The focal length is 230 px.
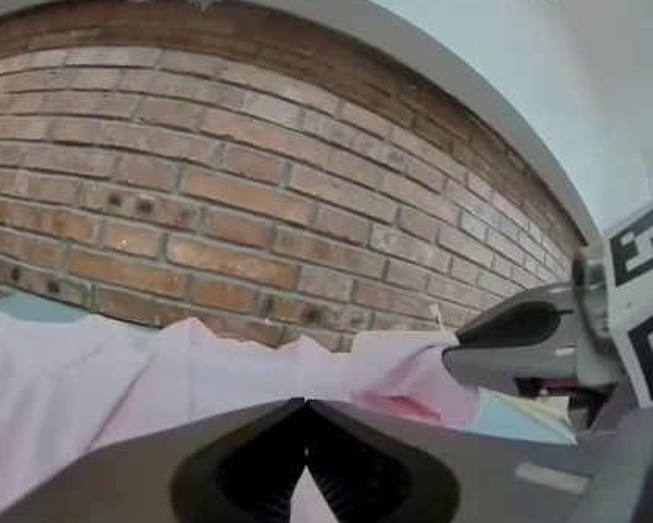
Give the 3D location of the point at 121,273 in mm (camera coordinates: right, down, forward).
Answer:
(-352, 14, 319)

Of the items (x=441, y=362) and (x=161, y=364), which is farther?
(x=161, y=364)

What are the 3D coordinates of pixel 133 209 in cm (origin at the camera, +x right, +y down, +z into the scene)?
(-32.4, -9.7, 32.4)

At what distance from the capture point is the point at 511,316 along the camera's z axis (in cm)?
16.5

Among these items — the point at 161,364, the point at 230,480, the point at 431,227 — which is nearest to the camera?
the point at 230,480

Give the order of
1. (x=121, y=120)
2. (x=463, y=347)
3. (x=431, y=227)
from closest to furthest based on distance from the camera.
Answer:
(x=463, y=347), (x=121, y=120), (x=431, y=227)

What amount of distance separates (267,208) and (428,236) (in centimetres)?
36.1

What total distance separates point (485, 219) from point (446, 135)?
0.811 feet

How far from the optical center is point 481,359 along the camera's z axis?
14.1cm

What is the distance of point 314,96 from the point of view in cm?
42.5

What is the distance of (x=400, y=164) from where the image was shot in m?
0.495

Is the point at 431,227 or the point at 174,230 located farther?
the point at 431,227

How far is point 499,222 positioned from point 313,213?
0.565m

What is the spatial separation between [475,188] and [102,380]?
81.9 cm

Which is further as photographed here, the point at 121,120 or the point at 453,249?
the point at 453,249

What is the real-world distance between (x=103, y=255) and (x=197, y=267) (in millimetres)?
175

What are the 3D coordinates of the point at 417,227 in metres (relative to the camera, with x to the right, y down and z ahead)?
(0.204, -0.078, 0.517)

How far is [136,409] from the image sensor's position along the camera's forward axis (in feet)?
0.480

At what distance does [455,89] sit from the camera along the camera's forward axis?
1.553ft

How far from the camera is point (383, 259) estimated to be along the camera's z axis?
489 mm

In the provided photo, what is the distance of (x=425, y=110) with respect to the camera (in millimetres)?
516

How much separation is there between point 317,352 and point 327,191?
0.295 m

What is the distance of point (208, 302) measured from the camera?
1.229 feet
